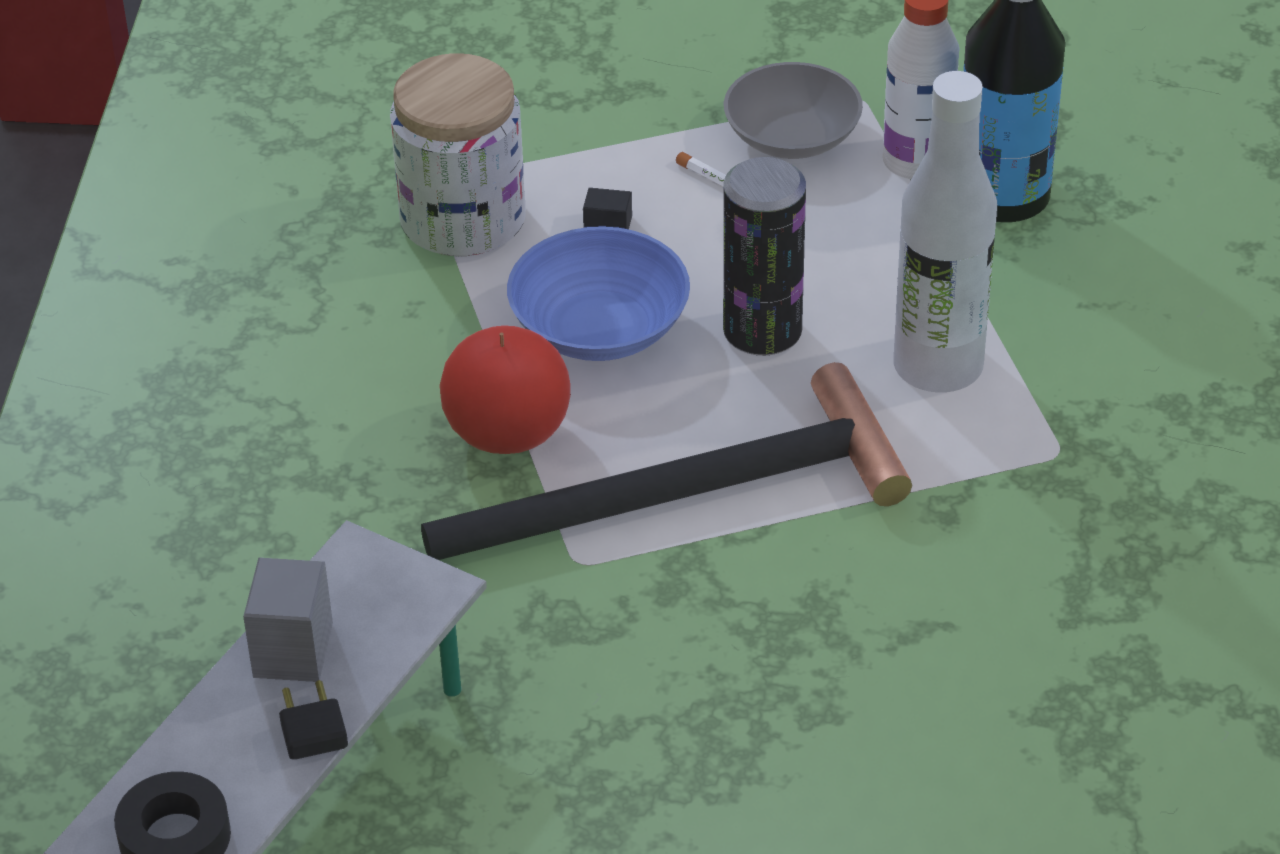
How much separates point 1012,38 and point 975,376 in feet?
0.747

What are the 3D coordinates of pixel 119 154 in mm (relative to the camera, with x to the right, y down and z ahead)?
(-375, -196, 2221)

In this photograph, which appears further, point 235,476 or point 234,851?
point 235,476

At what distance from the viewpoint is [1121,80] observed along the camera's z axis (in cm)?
226.2

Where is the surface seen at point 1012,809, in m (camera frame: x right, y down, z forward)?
(0.215, 0.221, 1.781)

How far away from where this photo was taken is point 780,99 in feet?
7.347

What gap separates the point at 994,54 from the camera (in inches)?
81.11

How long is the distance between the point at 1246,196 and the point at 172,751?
2.906 ft

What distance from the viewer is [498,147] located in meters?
2.074

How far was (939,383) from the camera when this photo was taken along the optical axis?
202.3 centimetres

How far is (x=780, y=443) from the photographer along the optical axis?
1961 millimetres

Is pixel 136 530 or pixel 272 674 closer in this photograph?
pixel 272 674

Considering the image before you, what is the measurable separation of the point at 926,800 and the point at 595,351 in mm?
399

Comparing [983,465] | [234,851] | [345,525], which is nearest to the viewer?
[234,851]

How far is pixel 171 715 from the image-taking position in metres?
1.744

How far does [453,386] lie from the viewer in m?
1.954

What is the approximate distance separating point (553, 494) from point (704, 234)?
29.4 cm

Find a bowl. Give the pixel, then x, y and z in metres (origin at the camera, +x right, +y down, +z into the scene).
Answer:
[599, 291], at (-0.028, -0.092, 2.099)
